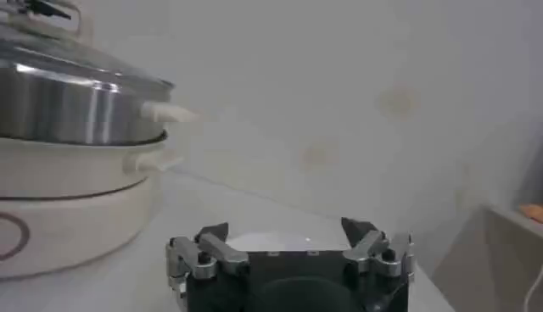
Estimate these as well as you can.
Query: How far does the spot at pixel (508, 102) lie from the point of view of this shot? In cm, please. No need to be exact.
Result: 62 centimetres.
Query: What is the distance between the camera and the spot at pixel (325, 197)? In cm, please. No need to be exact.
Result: 69 centimetres.
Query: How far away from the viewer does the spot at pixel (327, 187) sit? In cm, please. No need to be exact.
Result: 68 centimetres.
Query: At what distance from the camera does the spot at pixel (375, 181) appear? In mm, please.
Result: 674 millimetres.
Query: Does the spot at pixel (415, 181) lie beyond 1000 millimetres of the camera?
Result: No.
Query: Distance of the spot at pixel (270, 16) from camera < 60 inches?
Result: Yes.
